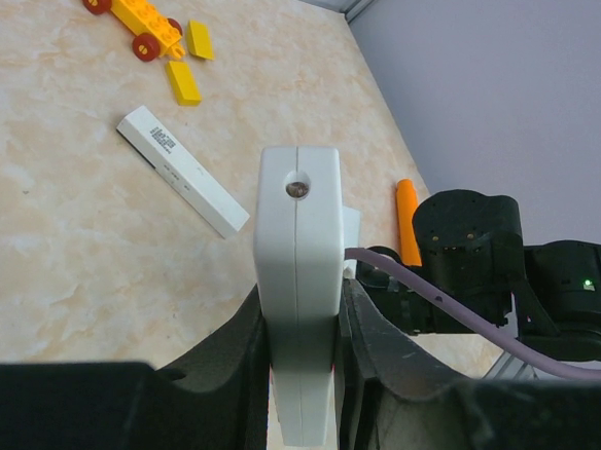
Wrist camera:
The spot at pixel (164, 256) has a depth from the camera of 412 mm.
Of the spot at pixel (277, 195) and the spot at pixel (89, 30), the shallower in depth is the spot at pixel (277, 195).
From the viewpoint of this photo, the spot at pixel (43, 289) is 335 mm away.
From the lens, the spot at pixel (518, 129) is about 752 mm away.
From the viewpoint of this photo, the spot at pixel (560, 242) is 320 mm away.
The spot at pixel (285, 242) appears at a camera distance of 94 mm.
